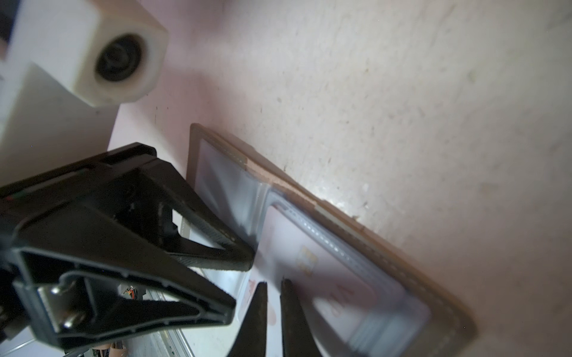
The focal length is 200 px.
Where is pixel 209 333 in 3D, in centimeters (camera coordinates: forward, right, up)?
(18.5, -6.1, -13.5)

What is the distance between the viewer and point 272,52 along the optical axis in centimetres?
8.7

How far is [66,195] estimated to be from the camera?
8.3cm

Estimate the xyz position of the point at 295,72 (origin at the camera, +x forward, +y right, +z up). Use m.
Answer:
(0.081, 0.008, 0.040)

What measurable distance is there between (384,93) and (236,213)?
0.09 m

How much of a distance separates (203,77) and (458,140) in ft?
0.43

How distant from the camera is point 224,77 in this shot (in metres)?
0.11

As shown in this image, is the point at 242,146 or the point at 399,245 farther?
the point at 242,146

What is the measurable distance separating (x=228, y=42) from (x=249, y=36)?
0.65 inches

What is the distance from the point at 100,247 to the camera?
75 mm

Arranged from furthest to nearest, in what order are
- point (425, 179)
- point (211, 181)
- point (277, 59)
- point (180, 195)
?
1. point (211, 181)
2. point (180, 195)
3. point (277, 59)
4. point (425, 179)

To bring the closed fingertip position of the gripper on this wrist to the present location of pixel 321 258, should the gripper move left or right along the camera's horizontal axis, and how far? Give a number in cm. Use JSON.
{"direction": "right", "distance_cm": 2.0}

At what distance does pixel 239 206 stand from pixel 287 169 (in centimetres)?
3.9

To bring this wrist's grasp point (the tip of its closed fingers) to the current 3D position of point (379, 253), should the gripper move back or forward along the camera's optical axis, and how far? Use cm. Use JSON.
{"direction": "back", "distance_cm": 2.1}

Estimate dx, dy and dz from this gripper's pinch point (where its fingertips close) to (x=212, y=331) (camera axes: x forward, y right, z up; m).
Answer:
(0.085, -0.055, -0.079)

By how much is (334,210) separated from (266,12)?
8.4 cm

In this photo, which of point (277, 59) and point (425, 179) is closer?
point (425, 179)

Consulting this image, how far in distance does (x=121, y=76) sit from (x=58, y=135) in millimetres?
39

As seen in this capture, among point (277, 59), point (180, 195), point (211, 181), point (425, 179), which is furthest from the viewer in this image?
point (211, 181)

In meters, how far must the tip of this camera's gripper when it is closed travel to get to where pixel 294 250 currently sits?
0.02

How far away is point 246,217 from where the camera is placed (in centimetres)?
11.3

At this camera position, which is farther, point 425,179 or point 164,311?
point 164,311

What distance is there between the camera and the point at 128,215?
0.410 feet

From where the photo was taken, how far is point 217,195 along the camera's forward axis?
5.12 inches

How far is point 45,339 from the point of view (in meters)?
0.09

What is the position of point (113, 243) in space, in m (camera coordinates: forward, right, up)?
(0.078, -0.064, -0.024)

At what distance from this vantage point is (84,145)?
10.1 centimetres
